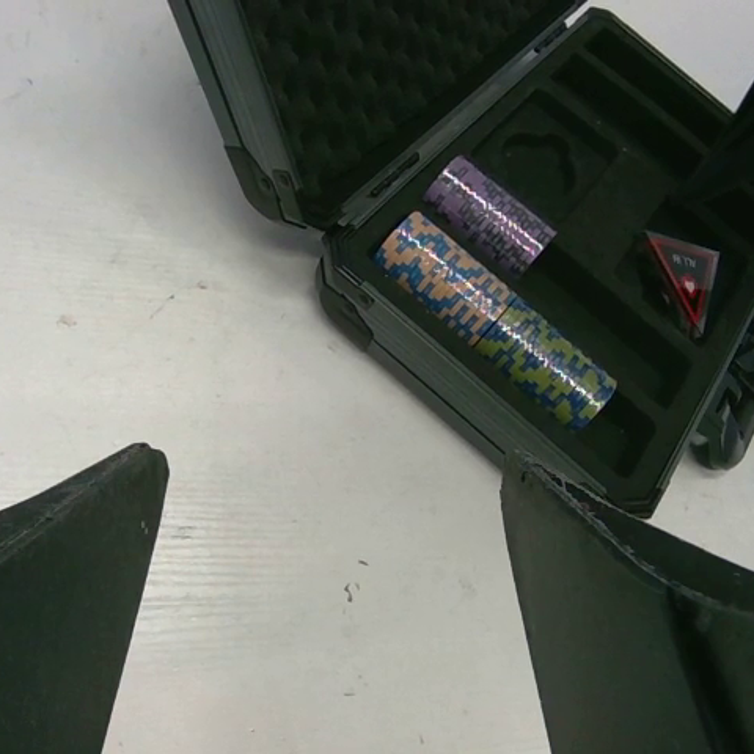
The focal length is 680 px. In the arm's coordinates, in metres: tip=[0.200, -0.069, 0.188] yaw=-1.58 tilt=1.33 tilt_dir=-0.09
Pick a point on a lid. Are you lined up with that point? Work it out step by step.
Lid: at (373, 63)
Where the gripper would land, going straight down: (220, 583)
Gap right in the image ≈ 0.048 m
Gap up in the image ≈ 0.256 m
Image right, in the arm's axes = (cos(yaw), sin(yaw)) = (cos(-1.58), sin(-1.58)) = (-0.009, -1.000)
Image up, in the arm's axes = (-sin(yaw), cos(yaw)) = (1.000, -0.009)
Move = gap right × image right + gap up × image up = 0.048 × (-0.009, -1.000) + 0.256 × (1.000, -0.009) = (0.256, -0.050) m
Goal = tip + move = (0.200, -0.069) + (0.256, -0.050) = (0.456, -0.119) m
Length of the move = √(0.256² + (-0.050)²) = 0.261 m
Lined up (within 0.02 m)? 0.261 ≥ 0.02, so no
